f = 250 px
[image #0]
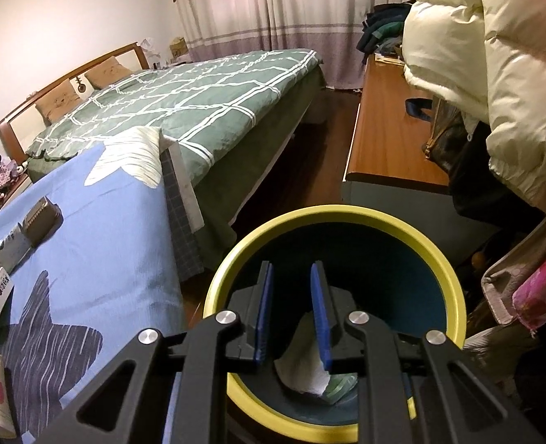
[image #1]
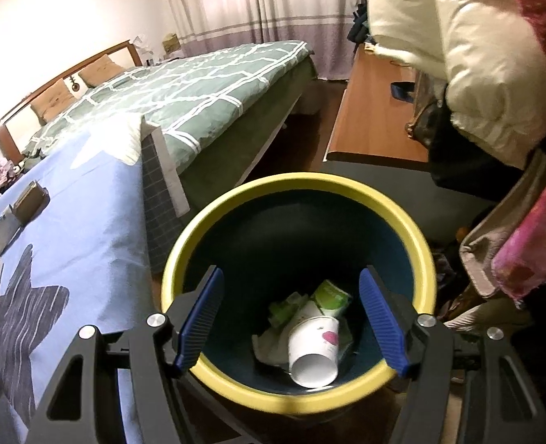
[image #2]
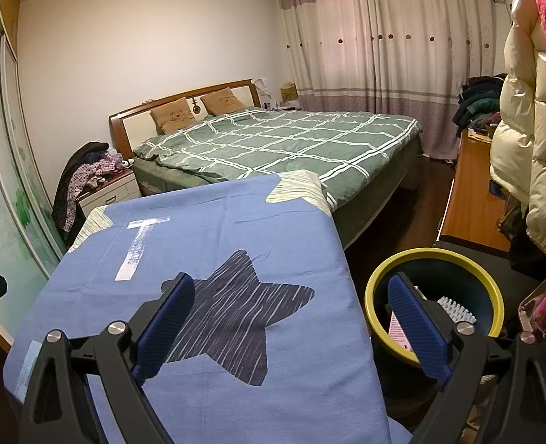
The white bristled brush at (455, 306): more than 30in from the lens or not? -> no
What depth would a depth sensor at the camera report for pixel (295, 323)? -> 11.0in
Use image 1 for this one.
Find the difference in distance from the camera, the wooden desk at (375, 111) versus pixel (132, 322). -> 19.2in
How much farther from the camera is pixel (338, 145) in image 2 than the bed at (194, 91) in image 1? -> 14.5in
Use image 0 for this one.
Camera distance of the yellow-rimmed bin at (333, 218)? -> 10.9in
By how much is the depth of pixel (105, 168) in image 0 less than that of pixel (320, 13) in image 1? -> 64.0in
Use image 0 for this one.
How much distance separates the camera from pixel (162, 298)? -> 7.3in
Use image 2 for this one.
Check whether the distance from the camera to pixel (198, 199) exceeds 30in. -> no
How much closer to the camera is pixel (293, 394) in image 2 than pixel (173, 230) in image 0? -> 13.3in
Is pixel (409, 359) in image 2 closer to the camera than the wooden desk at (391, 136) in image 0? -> yes
